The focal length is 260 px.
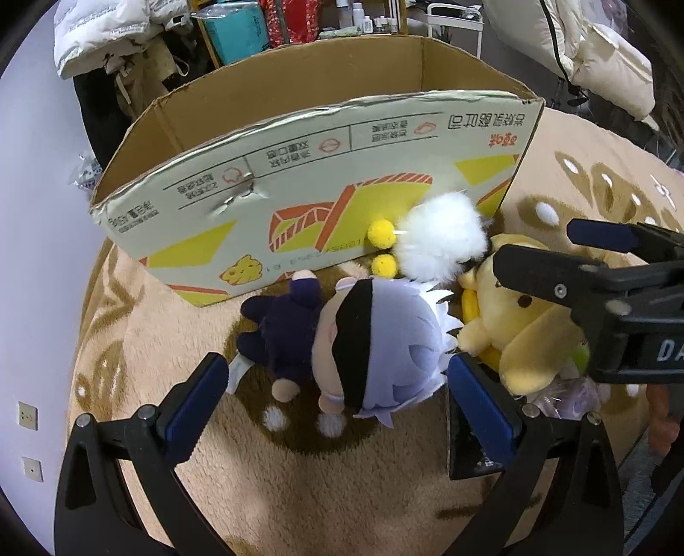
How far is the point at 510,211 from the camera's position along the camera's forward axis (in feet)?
0.600

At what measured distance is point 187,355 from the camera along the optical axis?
0.159 metres

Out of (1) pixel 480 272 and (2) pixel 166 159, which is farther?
(2) pixel 166 159

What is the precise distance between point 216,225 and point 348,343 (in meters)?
0.079

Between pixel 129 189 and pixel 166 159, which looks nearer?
pixel 129 189

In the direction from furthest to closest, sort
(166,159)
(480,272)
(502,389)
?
(166,159) → (480,272) → (502,389)

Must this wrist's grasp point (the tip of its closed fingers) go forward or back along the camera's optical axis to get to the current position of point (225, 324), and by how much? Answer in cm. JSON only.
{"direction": "forward", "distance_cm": 3.6}

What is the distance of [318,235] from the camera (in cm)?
14.1

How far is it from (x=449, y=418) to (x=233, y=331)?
14.2cm

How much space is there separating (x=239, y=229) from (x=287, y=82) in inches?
5.80

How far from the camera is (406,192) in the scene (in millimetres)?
129

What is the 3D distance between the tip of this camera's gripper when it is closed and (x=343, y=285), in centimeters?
3.3

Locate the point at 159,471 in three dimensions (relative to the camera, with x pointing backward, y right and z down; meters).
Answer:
(-0.039, -0.043, 0.046)

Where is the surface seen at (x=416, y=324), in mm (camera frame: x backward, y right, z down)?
(-109, 34, 20)

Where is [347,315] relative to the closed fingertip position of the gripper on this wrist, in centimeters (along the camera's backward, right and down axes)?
(1.4, 0.4, -1.9)

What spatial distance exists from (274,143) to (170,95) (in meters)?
0.158

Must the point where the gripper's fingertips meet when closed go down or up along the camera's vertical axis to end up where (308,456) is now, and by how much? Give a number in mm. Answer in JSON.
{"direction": "down", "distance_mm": 65}

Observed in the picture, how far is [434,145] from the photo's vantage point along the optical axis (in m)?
0.104

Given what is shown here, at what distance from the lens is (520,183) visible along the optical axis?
0.647 ft

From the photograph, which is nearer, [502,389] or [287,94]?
[502,389]

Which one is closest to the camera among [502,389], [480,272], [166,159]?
[502,389]

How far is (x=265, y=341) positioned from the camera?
0.125 m

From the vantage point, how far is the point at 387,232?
138 mm

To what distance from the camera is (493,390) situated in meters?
0.073

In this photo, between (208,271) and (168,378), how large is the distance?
9.3 cm

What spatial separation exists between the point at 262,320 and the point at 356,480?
104 mm

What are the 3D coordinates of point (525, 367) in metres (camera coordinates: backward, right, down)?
(-0.079, 0.072, 0.034)
